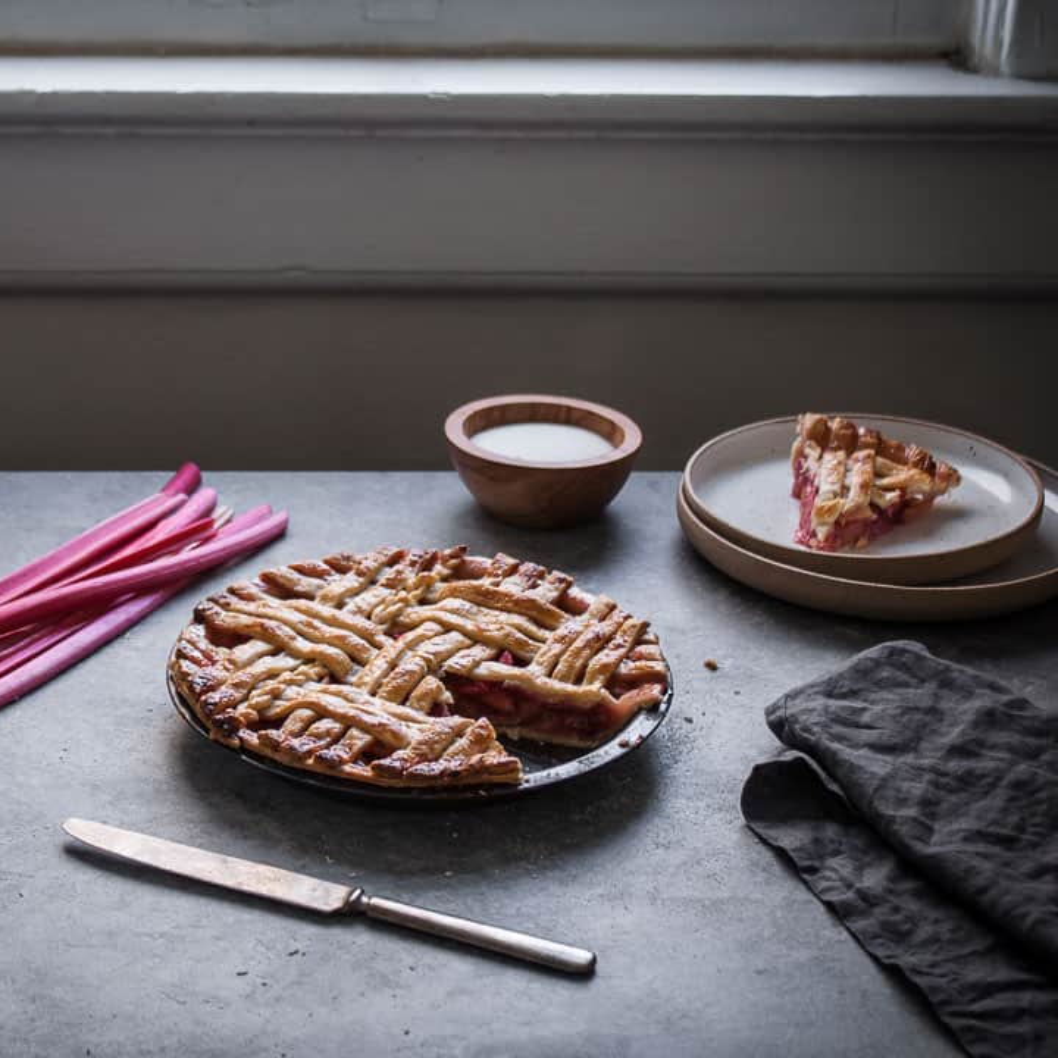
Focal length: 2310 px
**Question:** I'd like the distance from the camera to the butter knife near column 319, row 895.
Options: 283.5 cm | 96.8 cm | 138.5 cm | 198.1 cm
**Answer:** 96.8 cm

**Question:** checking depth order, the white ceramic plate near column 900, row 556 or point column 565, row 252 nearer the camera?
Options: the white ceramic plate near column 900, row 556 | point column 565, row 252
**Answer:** the white ceramic plate near column 900, row 556

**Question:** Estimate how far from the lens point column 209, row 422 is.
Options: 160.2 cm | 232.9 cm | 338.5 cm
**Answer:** 160.2 cm

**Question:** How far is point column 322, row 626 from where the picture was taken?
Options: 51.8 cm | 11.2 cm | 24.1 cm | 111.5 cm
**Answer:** 111.5 cm

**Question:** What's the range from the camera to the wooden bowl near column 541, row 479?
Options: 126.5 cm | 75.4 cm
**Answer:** 126.5 cm

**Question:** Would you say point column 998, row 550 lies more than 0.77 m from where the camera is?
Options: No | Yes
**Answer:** Yes

